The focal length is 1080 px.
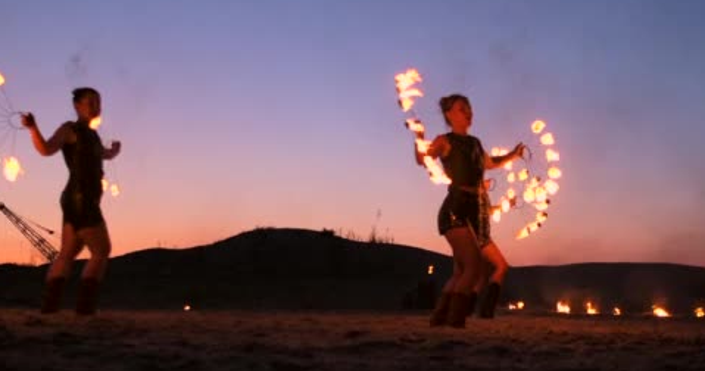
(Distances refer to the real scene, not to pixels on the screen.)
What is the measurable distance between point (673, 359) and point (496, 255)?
440 centimetres

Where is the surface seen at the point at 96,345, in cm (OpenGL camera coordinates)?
(-163, -102, -690)

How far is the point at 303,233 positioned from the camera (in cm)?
2675

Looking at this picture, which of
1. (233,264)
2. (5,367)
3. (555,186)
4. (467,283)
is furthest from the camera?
(233,264)

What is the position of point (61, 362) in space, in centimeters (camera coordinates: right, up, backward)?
(-162, -98, -602)

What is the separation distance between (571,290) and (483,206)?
13.6 meters

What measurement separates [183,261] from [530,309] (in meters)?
9.75

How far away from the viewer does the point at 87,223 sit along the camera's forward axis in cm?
1050

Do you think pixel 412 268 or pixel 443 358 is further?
pixel 412 268

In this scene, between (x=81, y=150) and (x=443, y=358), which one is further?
(x=81, y=150)

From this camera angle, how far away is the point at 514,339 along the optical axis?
8.50m

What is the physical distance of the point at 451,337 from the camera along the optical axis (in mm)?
8446

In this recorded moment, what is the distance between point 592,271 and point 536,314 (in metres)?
14.9

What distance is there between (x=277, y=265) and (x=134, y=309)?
11.4 metres

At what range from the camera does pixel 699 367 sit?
6.92 metres

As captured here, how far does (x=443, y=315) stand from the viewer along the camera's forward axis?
34.1ft

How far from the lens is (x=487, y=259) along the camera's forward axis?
1163 centimetres

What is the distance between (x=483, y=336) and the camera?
881 cm

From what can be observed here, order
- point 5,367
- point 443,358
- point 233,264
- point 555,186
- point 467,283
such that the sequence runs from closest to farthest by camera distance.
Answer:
point 5,367, point 443,358, point 467,283, point 555,186, point 233,264

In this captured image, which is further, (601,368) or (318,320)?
(318,320)

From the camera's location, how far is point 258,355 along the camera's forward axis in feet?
21.9

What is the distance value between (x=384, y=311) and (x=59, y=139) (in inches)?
198

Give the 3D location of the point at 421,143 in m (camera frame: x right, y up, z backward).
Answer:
(0.69, 0.42, -10.79)
